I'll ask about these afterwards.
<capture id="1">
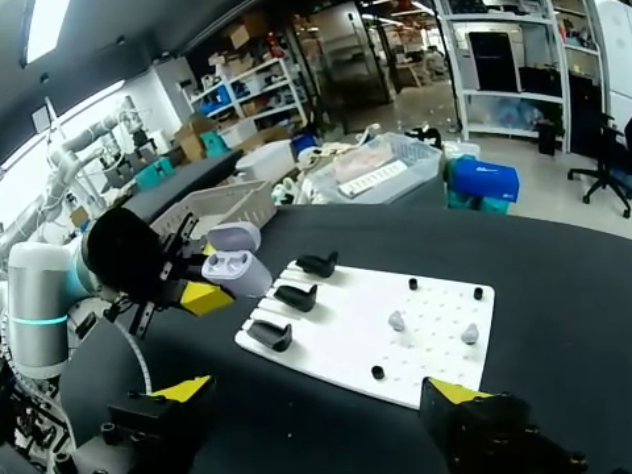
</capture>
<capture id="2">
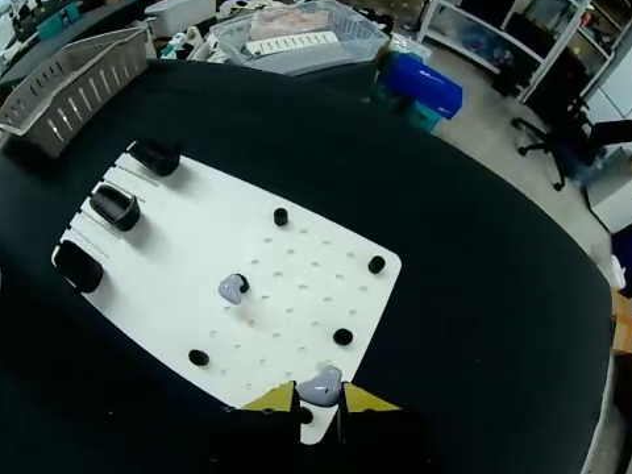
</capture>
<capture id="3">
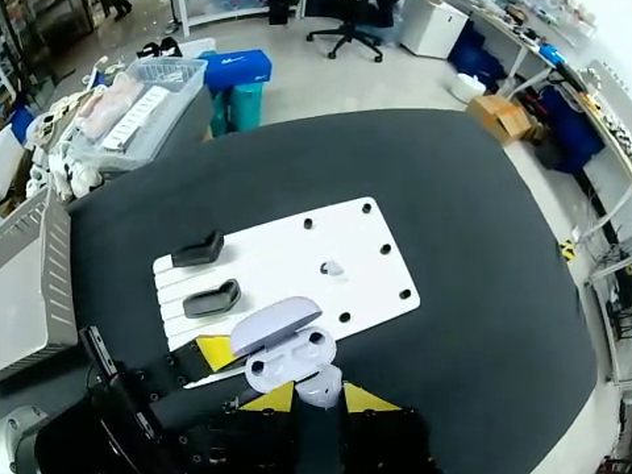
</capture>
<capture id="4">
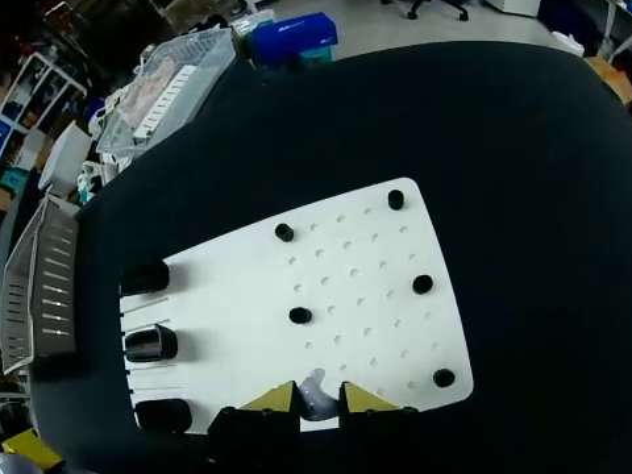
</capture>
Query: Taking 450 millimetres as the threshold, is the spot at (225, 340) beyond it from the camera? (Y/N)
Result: N
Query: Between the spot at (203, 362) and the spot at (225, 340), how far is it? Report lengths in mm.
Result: Best guess: 29 millimetres.
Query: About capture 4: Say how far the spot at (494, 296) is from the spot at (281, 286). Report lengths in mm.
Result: approx 149 millimetres
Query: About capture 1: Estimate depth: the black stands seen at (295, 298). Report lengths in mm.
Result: Looks like 331 millimetres.
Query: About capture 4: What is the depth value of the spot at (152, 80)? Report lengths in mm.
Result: Estimated at 681 millimetres.
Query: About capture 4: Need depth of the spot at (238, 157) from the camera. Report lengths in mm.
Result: It's 255 millimetres away.
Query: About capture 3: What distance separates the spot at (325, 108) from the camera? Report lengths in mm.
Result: Around 1608 millimetres.
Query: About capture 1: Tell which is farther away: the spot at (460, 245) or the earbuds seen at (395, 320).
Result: That's the spot at (460, 245).
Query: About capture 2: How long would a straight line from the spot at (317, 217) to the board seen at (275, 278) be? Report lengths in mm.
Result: Looks like 60 millimetres.
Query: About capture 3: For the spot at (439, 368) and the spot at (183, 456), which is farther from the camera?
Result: Probably the spot at (439, 368).
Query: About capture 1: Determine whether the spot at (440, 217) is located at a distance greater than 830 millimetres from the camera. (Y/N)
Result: N
